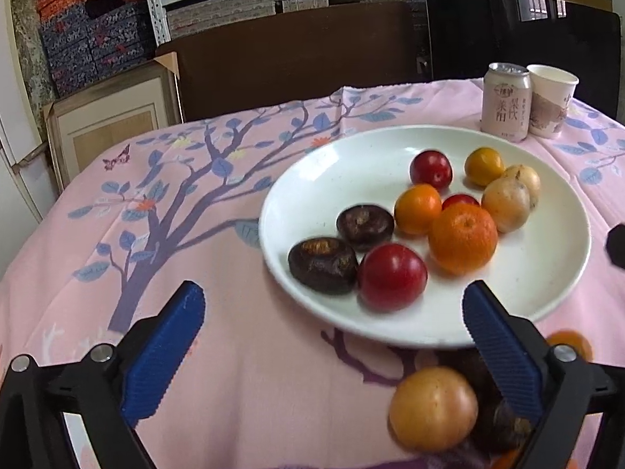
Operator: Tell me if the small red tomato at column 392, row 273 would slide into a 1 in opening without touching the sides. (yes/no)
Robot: no
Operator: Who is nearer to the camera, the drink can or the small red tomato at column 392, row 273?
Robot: the small red tomato
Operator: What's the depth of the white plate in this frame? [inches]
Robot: 7.9 in
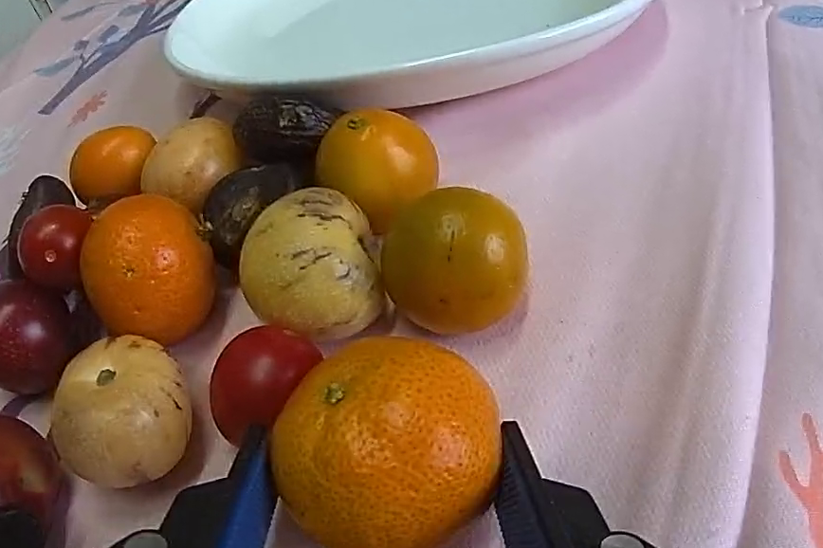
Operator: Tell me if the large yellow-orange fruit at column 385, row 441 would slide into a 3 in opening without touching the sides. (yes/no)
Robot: yes
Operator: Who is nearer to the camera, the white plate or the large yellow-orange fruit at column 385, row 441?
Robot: the large yellow-orange fruit
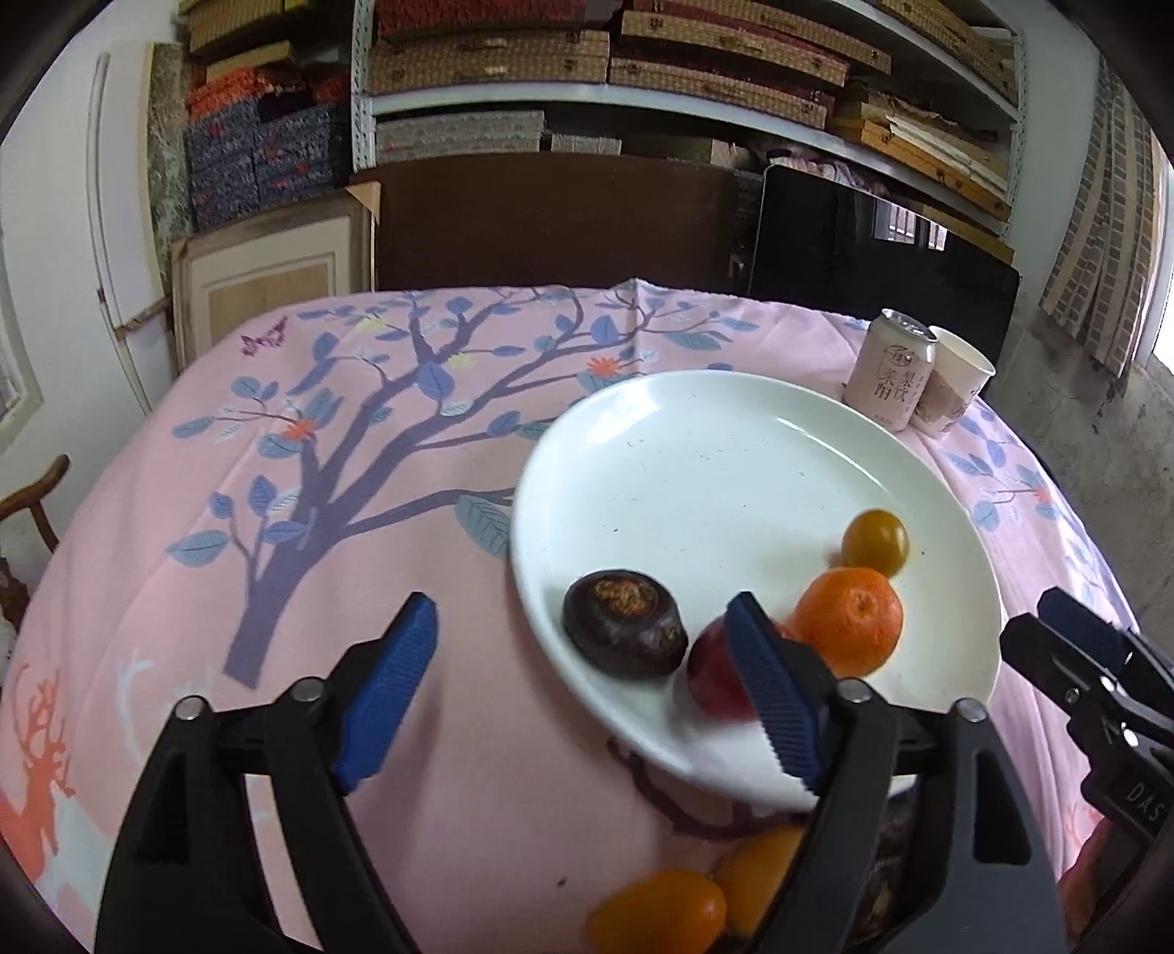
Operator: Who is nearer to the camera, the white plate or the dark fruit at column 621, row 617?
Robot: the dark fruit
